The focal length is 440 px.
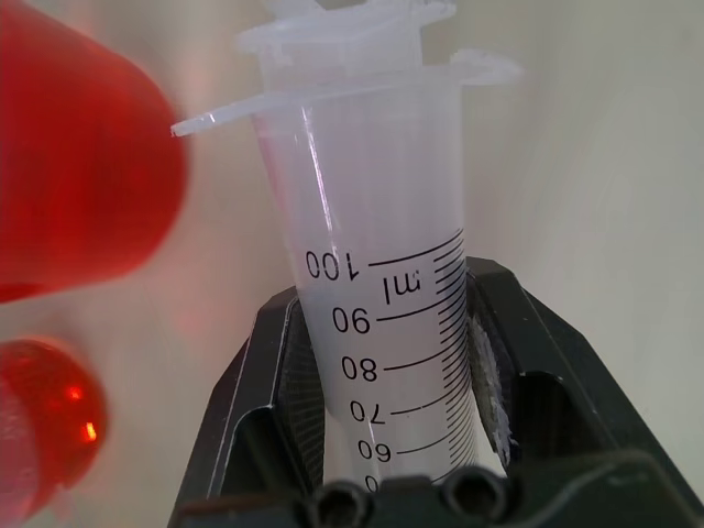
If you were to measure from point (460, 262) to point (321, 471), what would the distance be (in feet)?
0.14

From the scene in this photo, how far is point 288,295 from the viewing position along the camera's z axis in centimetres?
8.1

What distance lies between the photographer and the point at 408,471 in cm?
8.3

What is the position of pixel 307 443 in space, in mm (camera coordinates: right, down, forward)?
(-6, 28, 68)

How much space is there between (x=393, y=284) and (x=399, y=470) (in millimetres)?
39

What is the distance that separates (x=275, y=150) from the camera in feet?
0.23

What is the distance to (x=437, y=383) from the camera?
7.7 cm

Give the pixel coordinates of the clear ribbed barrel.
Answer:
[380,319]

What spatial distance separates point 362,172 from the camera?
6.5 cm

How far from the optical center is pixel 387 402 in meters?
0.08

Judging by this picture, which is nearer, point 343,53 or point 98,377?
point 343,53

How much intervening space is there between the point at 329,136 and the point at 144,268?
10.3 centimetres

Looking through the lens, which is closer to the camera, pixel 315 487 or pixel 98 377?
pixel 315 487

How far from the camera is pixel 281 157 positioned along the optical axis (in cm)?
6.9

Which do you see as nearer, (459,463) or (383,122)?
(383,122)

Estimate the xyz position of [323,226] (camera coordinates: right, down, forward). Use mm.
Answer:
(-4, -6, 68)

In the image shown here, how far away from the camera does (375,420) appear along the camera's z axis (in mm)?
80
